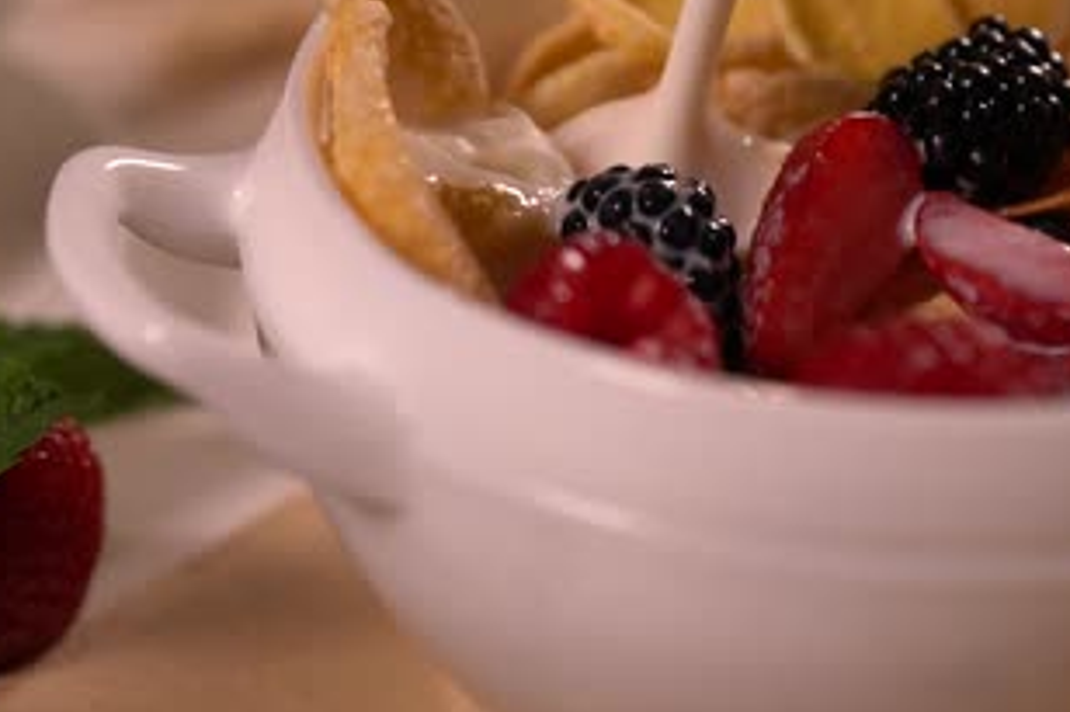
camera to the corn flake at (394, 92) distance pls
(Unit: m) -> It's 0.37 m away.
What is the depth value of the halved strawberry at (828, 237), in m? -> I'd estimate 0.34 m.
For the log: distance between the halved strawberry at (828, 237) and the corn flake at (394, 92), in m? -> Estimated: 0.05 m.
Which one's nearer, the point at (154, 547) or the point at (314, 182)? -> The point at (314, 182) is the nearer one.
